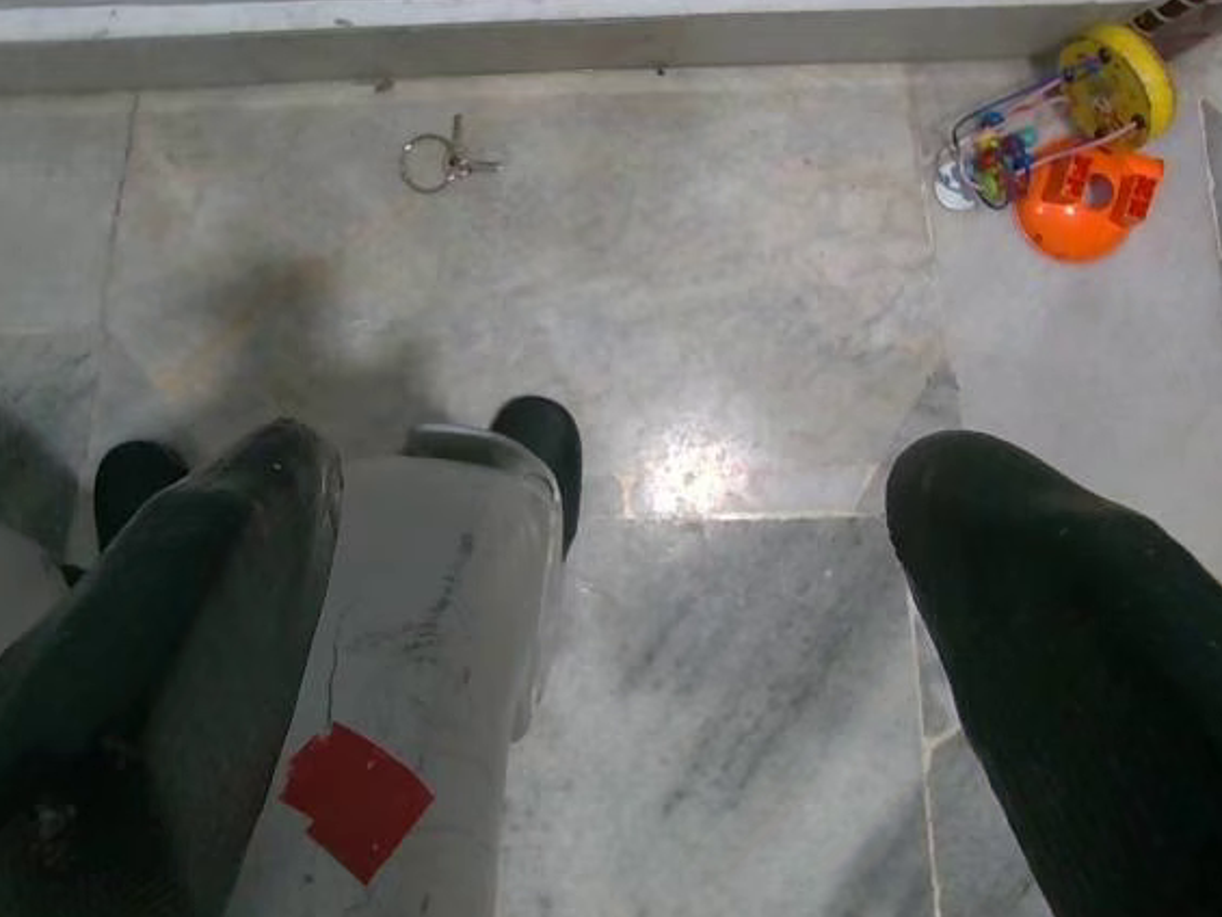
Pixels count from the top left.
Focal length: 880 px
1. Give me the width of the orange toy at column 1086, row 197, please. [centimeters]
8 centimeters
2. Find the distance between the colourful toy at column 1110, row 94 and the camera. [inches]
23 inches
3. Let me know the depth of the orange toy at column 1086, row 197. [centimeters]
61 centimeters
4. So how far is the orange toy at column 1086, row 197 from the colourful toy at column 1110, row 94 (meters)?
0.07 meters
